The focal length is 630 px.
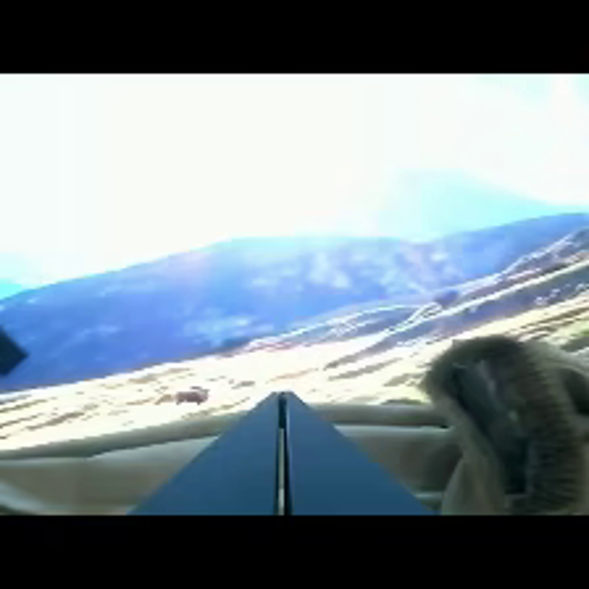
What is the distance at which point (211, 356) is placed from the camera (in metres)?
0.531

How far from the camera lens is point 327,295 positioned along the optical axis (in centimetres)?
55.8

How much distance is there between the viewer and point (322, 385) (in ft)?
1.735

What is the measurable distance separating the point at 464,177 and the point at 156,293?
12.31 inches

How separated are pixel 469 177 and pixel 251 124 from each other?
21.6 cm

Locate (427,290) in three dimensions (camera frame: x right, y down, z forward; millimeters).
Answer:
(136, -13, 568)

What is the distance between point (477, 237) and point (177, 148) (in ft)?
0.954

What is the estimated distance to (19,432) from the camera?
491 millimetres

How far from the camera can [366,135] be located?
611 millimetres

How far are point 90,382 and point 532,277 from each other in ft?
1.324

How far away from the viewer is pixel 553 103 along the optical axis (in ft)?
2.124

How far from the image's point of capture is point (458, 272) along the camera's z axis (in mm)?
577

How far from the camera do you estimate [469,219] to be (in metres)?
0.595

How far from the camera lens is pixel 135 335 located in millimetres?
531

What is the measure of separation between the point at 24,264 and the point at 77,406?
0.131 m

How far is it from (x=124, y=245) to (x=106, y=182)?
2.46 inches

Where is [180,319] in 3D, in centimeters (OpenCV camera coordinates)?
(-8.1, 1.2, 53.9)

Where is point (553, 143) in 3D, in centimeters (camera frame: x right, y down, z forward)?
(27.8, -16.2, 63.1)
